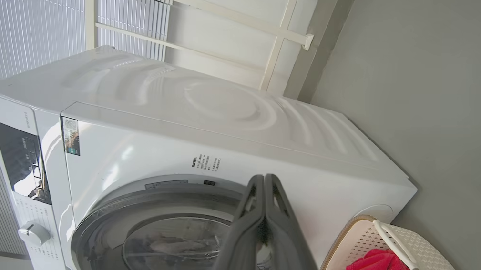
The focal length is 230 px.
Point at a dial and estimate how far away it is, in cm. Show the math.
Position in the image: (33, 234)
Opposite edges: (26, 223), (42, 244)
Size in pixels = sqrt((42 - 26)^2 + (244 - 223)^2) = 26 px
Physical size: about 5.4 cm
Depth = focal length * physical size / size in pixels = 230 * 5.4 / 26 = 47.8 cm
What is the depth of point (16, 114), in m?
0.36
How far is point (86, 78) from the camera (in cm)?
48.4
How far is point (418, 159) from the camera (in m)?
0.57
